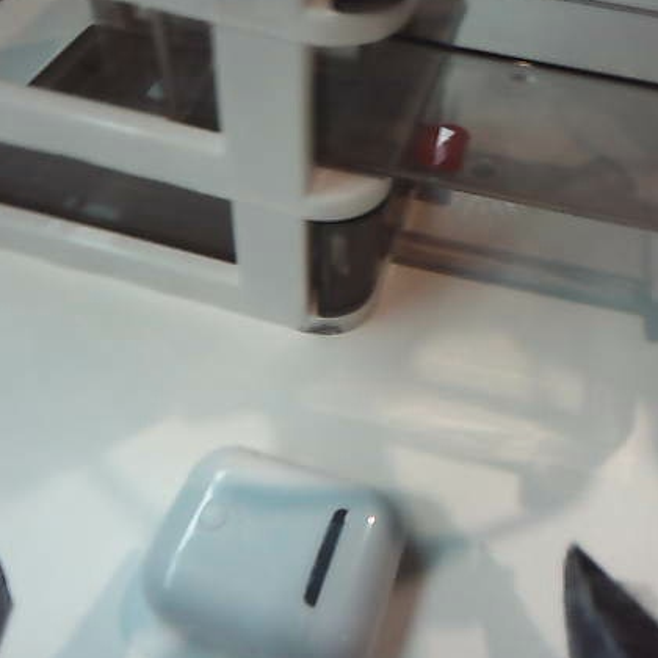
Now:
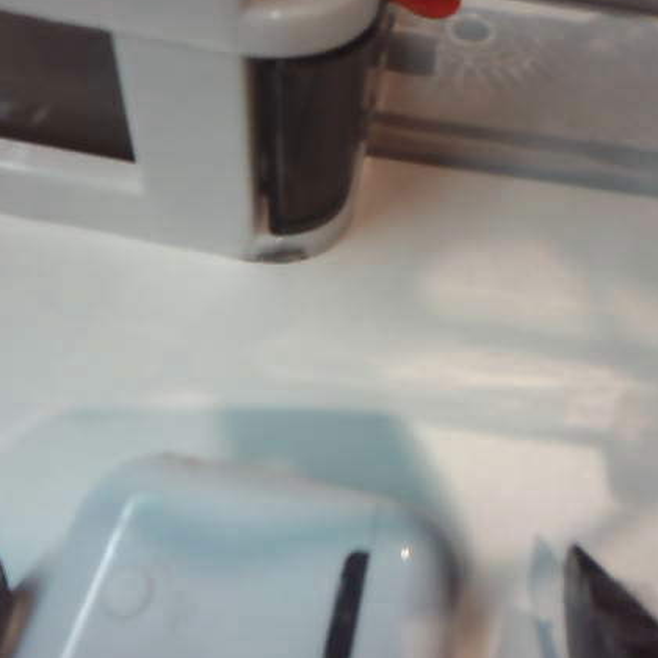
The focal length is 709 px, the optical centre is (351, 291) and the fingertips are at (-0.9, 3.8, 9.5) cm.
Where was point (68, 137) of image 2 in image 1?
[195, 246]
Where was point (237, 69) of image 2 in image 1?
[301, 226]
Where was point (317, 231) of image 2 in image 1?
[349, 315]
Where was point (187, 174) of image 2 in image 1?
[267, 277]
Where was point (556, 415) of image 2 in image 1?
[492, 450]
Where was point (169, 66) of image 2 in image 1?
[263, 219]
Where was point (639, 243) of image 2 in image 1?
[577, 339]
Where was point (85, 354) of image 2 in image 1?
[194, 383]
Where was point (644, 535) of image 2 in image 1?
[534, 532]
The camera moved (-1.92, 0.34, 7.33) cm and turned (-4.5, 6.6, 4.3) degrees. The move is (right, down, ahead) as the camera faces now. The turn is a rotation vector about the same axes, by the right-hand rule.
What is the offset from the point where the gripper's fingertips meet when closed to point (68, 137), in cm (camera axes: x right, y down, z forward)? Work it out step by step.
Match in image 1: (195, 246)
Lens distortion: small
Without the rotation = (195, 246) rotated by (4.5, -6.6, -4.3) degrees = (100, 203)
Disparity in y = 203 - 137 = 66 px
Pixels from centre = 203 - 291 = -88 px
Depth = (focal length * move down - pixels from centre * move ahead) / disparity = (709 * 0.34 - (-88) * 7.33) / 66 = (241.06 - (-645.04)) / 66 = 886.1 / 66 = 13.4 cm
Right of the camera = (x - centre x) * depth / focal length = (68 - 351) * 13.4 / 709 = -5.3 cm
Down from the camera = (y - centre y) * depth / focal length = (137 - 291) * 13.4 / 709 = -2.9 cm
From the fingertips = (right, down, depth) - fingertips = (-5.3, -2.9, 13.4) - (-0.9, 3.8, 9.5) = (-4.4, -6.7, 3.9) cm
Would the fingertips close on that exact spot? no
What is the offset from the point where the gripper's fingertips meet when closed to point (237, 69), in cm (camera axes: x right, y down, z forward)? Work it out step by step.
Match in image 1: (301, 226)
Lens distortion: small
Without the rotation = (301, 226) rotated by (4.5, -6.6, -4.3) degrees = (210, 175)
Disparity in y = 175 - 69 = 106 px
Pixels from centre = 175 - 291 = -116 px
Depth = (focal length * move down - pixels from centre * move ahead) / disparity = (709 * 0.34 - (-116) * 7.33) / 106 = (241.06 - (-850.28)) / 106 = 1091.34 / 106 = 10.3 cm
Right of the camera = (x - centre x) * depth / focal length = (237 - 351) * 10.3 / 709 = -1.7 cm
Down from the camera = (y - centre y) * depth / focal length = (69 - 291) * 10.3 / 709 = -3.2 cm
From the fingertips = (right, down, depth) - fingertips = (-1.7, -3.2, 10.3) - (-0.9, 3.8, 9.5) = (-0.8, -7.0, 0.8) cm
Would the fingertips close on that exact spot? no
